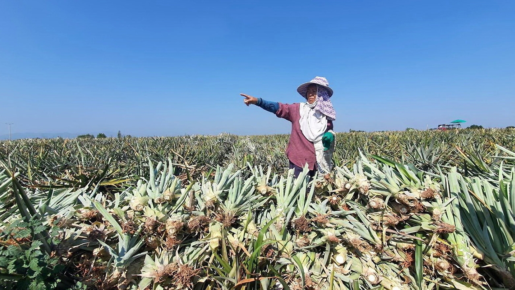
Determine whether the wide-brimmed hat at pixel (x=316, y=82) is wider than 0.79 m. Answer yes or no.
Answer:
No.
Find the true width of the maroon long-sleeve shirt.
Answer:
0.49 m.
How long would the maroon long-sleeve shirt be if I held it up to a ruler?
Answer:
0.73 m.
